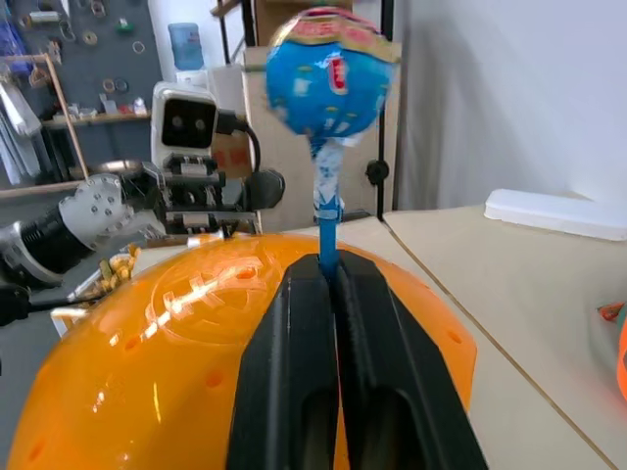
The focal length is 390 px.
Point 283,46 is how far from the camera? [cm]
about 10.0 cm

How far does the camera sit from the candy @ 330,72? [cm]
about 9.6 cm

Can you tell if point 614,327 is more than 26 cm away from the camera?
yep

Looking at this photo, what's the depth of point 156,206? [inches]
about 11.9 in

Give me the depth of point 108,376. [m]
about 0.125 m

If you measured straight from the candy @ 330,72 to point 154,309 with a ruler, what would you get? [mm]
about 103 mm

